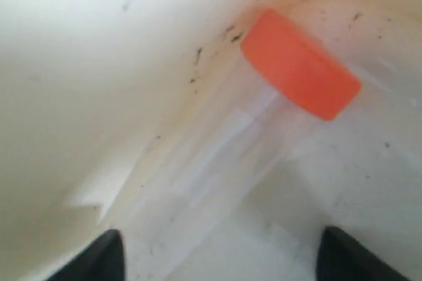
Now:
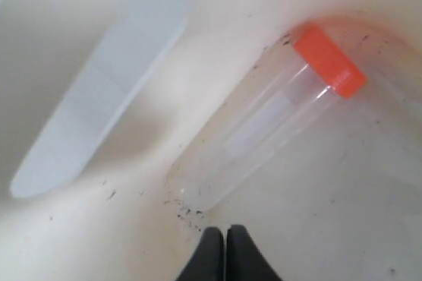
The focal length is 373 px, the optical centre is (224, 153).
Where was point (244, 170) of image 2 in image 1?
[194, 218]
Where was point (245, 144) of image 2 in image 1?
[190, 182]
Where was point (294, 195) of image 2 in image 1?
[269, 252]
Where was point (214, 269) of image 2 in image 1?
on the gripper
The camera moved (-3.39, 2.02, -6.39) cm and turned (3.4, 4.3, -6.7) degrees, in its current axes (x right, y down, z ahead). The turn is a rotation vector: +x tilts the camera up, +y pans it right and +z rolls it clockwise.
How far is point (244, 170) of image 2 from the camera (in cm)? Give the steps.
Same point in image 1: (194, 218)
Lens distortion: small
With the camera's turn undone = (194, 218) rotated by (-3.4, -4.3, 6.7) degrees = (156, 236)
Disparity in x = 156 - 244 = -88 px
Pixels from centre = 156 - 224 = -68 px
Depth = (focal length · move right - pixels from centre · move ahead) / disparity = (373 · (-3.39) - (-68) · (-6.39)) / (-88) = (-1264.47 - 434.52) / (-88) = -1698.99 / (-88) = 19.3 cm
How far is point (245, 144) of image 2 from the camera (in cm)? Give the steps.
Same point in image 1: (190, 182)
Lens distortion: small
With the camera's turn undone = (190, 182) rotated by (-3.4, -4.3, 6.7) degrees = (157, 199)
Disparity in x = 157 - 245 = -88 px
Pixels from centre = 157 - 224 = -67 px
Depth = (focal length · move right - pixels from centre · move ahead) / disparity = (373 · (-3.39) - (-67) · (-6.39)) / (-88) = (-1264.47 - 428.13) / (-88) = -1692.6 / (-88) = 19.2 cm
